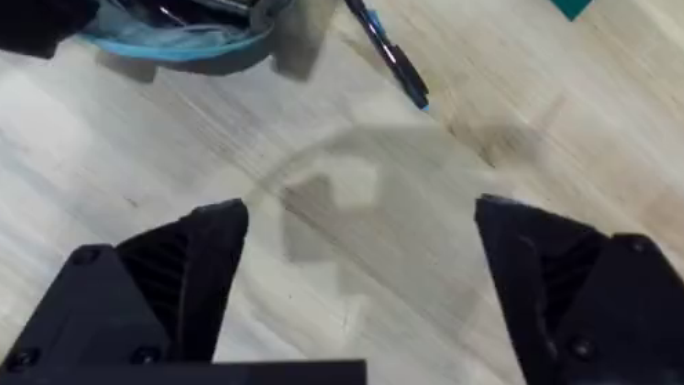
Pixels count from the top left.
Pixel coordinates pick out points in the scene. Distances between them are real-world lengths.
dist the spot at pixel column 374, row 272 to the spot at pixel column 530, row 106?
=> About 19.2 cm.
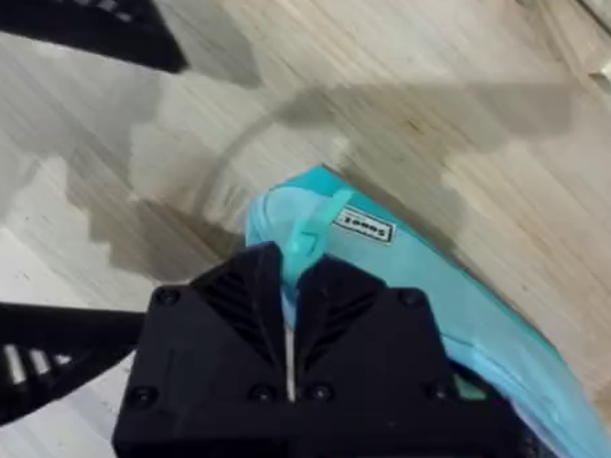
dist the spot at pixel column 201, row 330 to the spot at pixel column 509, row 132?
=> About 22.6 cm.
